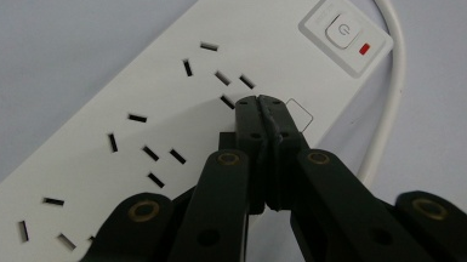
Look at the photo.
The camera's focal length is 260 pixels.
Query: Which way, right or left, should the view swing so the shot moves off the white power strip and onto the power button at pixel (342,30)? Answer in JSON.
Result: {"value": "right"}
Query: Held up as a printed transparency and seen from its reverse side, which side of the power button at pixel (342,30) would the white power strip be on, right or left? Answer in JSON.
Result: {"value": "right"}
